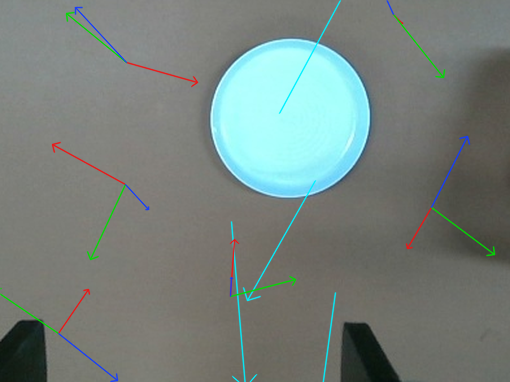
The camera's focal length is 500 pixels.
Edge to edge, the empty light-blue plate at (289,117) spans 18.8 centimetres.
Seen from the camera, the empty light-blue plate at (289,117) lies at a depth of 60.5 centimetres.
